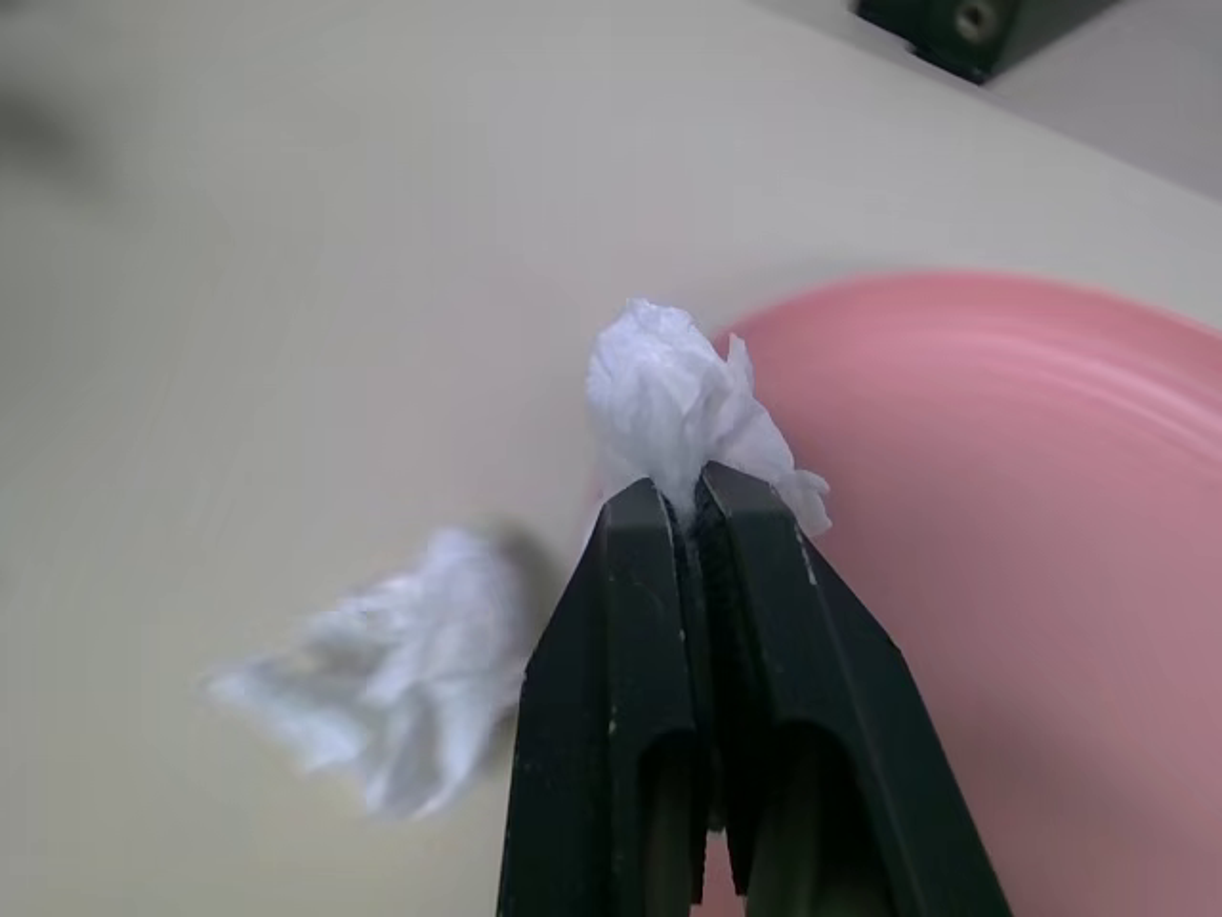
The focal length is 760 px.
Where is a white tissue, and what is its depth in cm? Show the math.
Position in the image: (396, 686)
Edge pixels: (299, 761), (528, 613)
Span in pixels = sqrt((528 - 299)^2 + (761 - 613)^2) = 273 px
Actual span: about 5.3 cm
Depth = focal length * actual span / span in pixels = 760 * 5.3 / 273 = 14.8 cm
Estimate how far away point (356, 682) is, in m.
0.150
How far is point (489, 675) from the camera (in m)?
0.152
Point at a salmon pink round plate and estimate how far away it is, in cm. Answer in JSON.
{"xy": [1012, 434], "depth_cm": 19.9}
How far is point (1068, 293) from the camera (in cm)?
21.0
